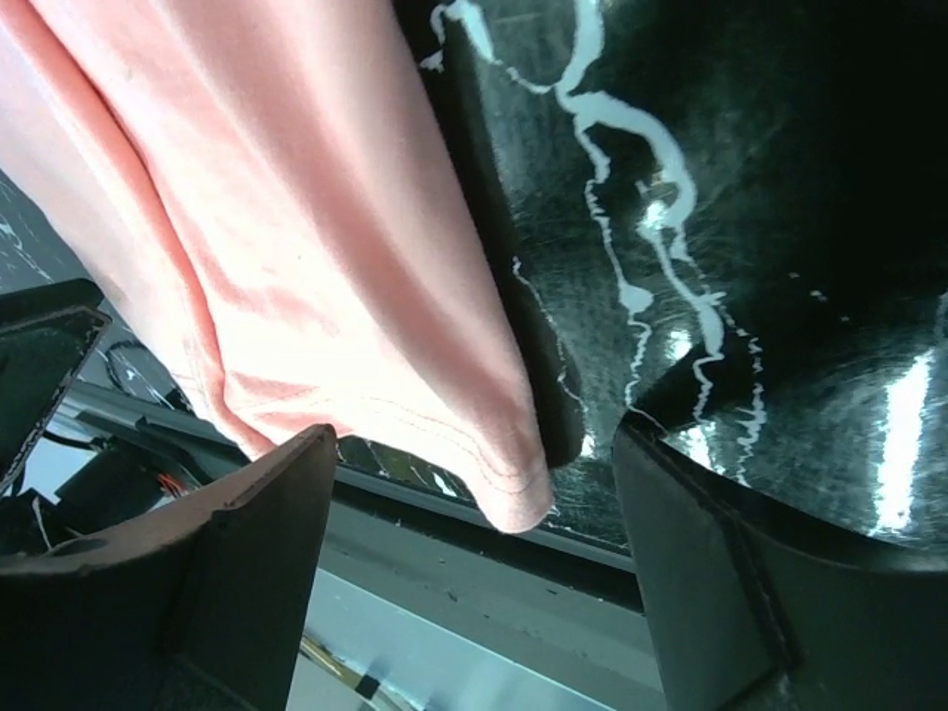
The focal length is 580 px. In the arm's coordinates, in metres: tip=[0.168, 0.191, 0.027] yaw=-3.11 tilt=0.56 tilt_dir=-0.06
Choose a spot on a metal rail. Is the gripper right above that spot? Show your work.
Metal rail: pixel (445, 593)
Going straight down, the gripper lands at: (478, 429)
Error right in the image ≈ -0.036 m
Error up in the image ≈ -0.202 m
Image right, in the arm's axes = (cos(yaw), sin(yaw)) = (cos(-3.11), sin(-3.11)) = (-1.000, -0.032)
Image up, in the arm's axes = (-sin(yaw), cos(yaw)) = (0.032, -1.000)
Move = error right · image right + error up · image up = -0.036 · (-1.000, -0.032) + (-0.202) · (0.032, -1.000) = (0.030, 0.203) m
Target = tip + move = (0.168, 0.191) + (0.030, 0.203) = (0.198, 0.394) m
Length of the move = √(0.030² + 0.203²) = 0.205 m
Lined up (within 0.02 m)? 0.205 ≥ 0.02, so no
